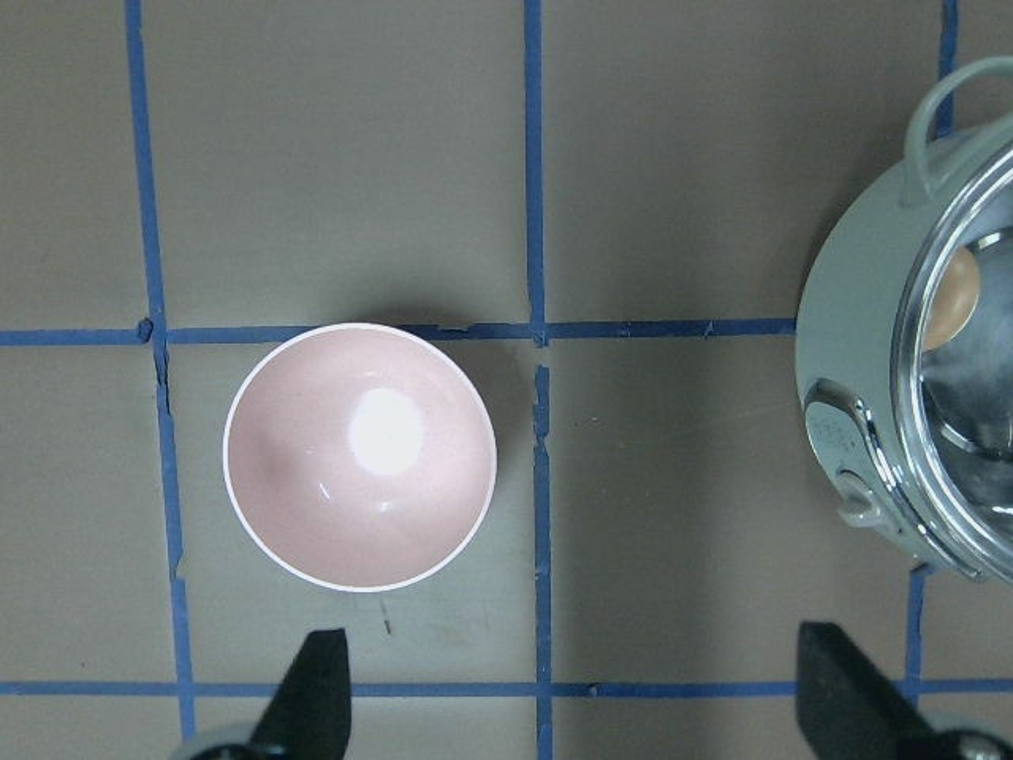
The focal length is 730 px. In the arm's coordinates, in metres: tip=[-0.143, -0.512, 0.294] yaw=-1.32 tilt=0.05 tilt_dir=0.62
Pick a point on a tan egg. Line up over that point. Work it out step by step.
Tan egg: at (958, 292)
Going straight down, the gripper lands at: (543, 441)
Gap right in the picture ≈ 0.211 m
Gap up in the picture ≈ 0.084 m
Picture right, in the arm's axes = (cos(yaw), sin(yaw)) = (cos(-1.32), sin(-1.32)) = (0.248, -0.969)
Picture up, in the arm's axes = (-sin(yaw), cos(yaw)) = (0.969, 0.248)
Move = gap right × picture right + gap up × picture up = 0.211 × (0.248, -0.969) + 0.084 × (0.969, 0.248) = (0.134, -0.184) m
Goal = tip + move = (-0.143, -0.512) + (0.134, -0.184) = (-0.009, -0.696) m
Distance to move = √(0.134² + (-0.184)²) = 0.228 m
Lined up to begin with (within 0.02 m)? 0.228 ≥ 0.02, so no
